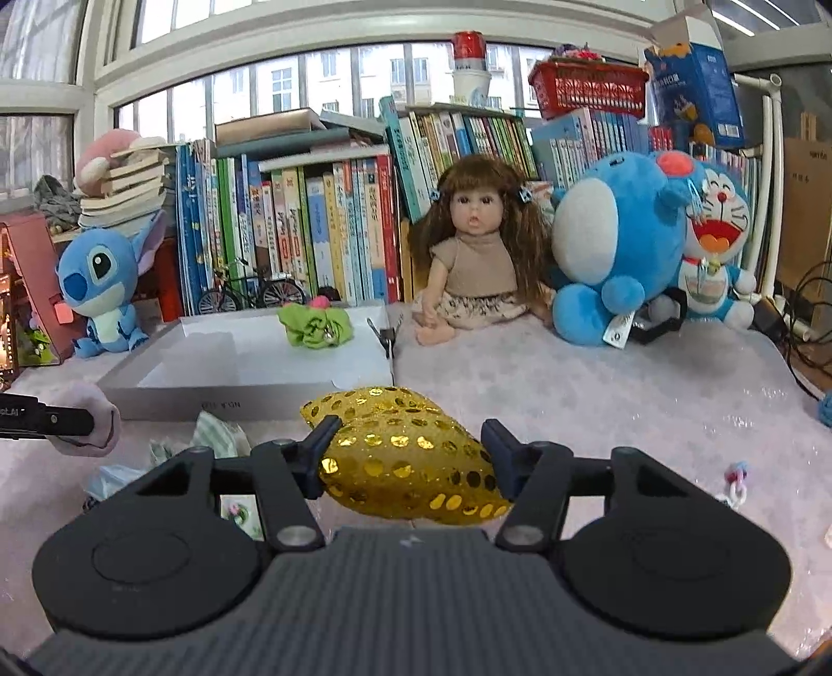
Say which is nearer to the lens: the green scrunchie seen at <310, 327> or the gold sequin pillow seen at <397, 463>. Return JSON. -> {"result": "gold sequin pillow"}
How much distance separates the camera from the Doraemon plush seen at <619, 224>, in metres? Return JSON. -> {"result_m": 0.348}
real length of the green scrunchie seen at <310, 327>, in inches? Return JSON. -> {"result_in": 3.3}
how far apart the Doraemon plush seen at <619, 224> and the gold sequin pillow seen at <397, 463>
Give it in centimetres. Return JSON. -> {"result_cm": 34.9}
